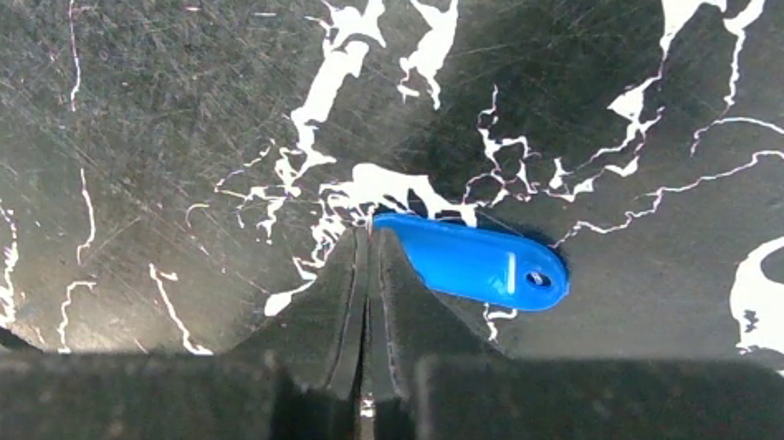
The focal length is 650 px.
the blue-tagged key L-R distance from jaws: 0.028 m right
